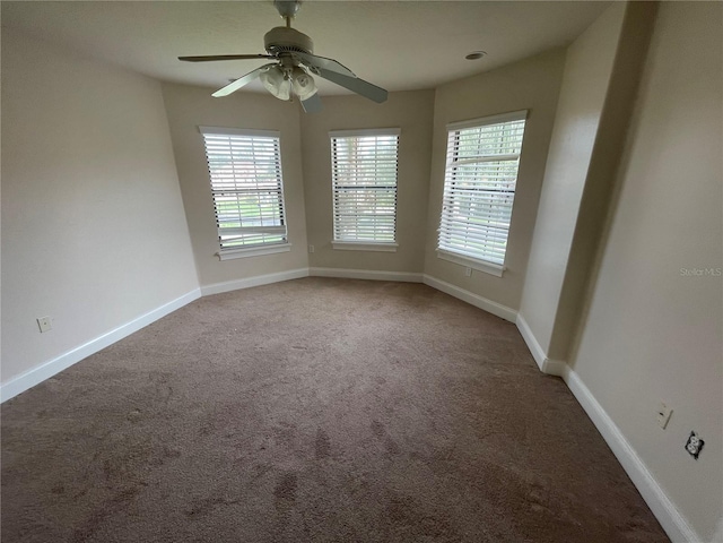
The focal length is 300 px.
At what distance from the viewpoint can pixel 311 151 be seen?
3996 millimetres

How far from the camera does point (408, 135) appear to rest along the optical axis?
12.1 feet

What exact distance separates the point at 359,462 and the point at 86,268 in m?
2.72

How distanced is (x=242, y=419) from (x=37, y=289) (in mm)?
1851

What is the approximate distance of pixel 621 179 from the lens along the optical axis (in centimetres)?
181

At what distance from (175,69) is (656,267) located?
386 centimetres

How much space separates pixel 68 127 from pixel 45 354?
1.76 metres

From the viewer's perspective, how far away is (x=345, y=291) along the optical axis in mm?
3998

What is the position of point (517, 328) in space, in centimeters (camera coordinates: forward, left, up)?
(300, -156, -57)

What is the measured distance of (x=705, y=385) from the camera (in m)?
1.21

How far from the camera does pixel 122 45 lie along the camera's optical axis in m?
2.24

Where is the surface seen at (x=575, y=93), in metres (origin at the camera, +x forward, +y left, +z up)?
(2.20, -1.56, 1.30)

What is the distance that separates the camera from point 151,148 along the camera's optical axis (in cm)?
308

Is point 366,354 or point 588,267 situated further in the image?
point 366,354

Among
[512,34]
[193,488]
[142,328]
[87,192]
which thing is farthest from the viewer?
[142,328]

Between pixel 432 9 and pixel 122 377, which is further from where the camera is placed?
pixel 122 377

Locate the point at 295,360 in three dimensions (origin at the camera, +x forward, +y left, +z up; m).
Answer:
(2.53, 0.55, -0.74)

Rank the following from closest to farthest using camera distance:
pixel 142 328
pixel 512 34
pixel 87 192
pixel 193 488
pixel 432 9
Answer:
pixel 193 488 → pixel 432 9 → pixel 512 34 → pixel 87 192 → pixel 142 328

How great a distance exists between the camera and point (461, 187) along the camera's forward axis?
3385 mm

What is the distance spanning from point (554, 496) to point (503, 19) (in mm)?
2716

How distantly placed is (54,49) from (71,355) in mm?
2337

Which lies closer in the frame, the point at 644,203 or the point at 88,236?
the point at 644,203

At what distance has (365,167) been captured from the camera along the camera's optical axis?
394 centimetres
